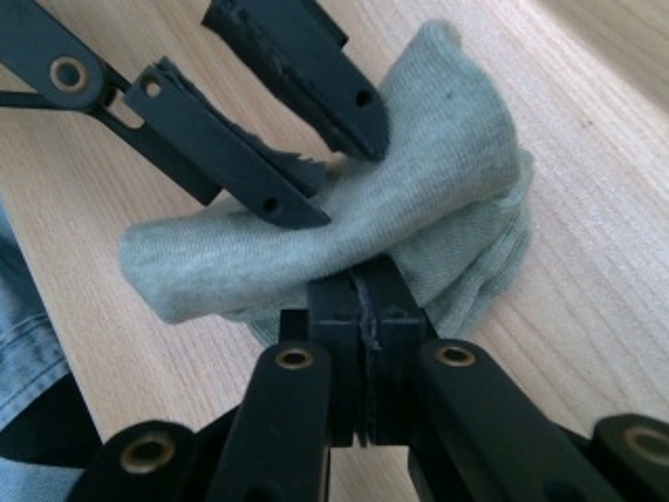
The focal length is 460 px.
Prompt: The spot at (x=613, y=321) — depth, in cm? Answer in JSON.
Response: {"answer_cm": 11.1}

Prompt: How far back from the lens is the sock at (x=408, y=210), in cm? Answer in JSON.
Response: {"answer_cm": 7.2}

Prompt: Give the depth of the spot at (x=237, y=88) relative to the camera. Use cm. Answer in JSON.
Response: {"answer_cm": 14.4}

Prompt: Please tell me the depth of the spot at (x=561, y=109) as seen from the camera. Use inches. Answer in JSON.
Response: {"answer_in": 4.9}

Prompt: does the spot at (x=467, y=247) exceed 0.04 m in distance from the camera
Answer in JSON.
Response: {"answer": true}

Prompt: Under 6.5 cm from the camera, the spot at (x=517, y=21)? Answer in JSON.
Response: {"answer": false}

